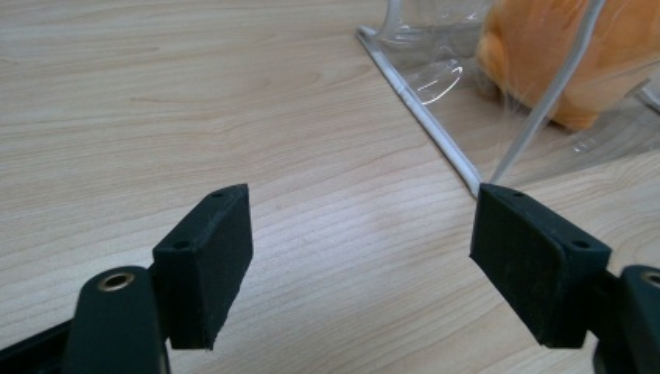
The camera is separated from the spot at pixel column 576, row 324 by 7.0 cm.
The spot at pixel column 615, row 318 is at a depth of 6.2 cm.
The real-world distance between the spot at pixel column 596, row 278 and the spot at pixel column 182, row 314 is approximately 8.3 cm.
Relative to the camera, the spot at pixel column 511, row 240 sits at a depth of 8.3 cm.
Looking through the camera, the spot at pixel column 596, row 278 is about 6.6 cm away.
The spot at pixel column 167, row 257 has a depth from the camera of 6.5 cm.
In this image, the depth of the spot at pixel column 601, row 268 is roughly 6.6 cm.
